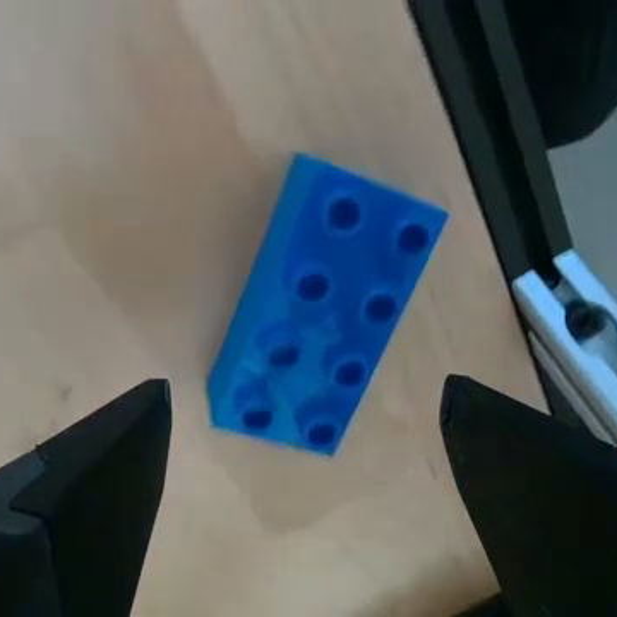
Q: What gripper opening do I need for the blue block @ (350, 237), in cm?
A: Roughly 3.6cm
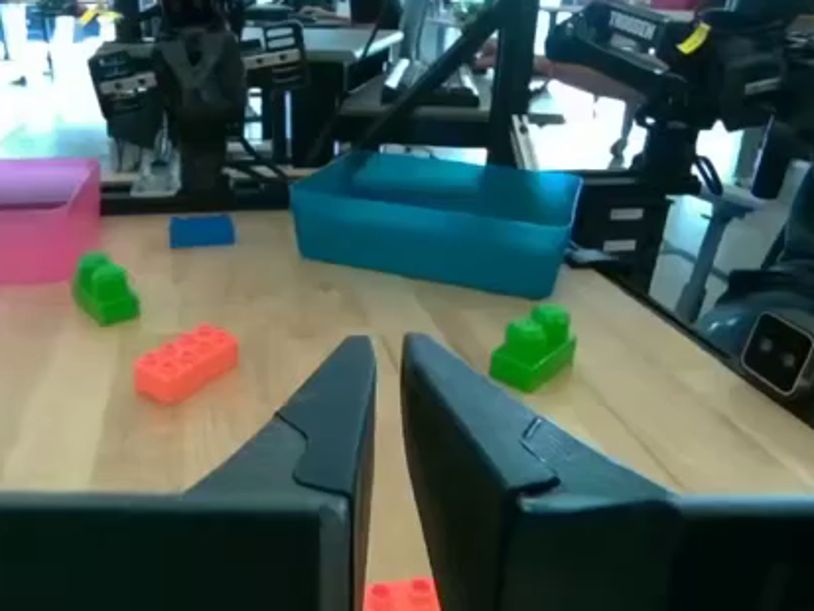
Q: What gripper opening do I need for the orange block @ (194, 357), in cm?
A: Roughly 3.5cm
